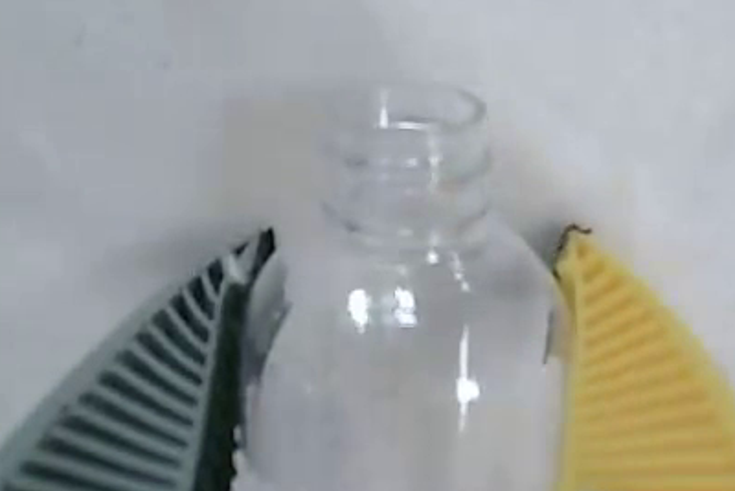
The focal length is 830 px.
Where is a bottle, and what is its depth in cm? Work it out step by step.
Location: (403, 412)
Opposite edges: (264, 318), (562, 342)
Apparent span = sqrt((562 - 264)**2 + (342 - 318)**2) = 299 px
Real span ~ 4.9 cm
Distance from the camera = focal length * real span / apparent span = 830 * 4.9 / 299 = 13.6 cm
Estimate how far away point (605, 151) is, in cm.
13.4
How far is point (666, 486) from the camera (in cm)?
10.3
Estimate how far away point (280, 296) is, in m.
0.14
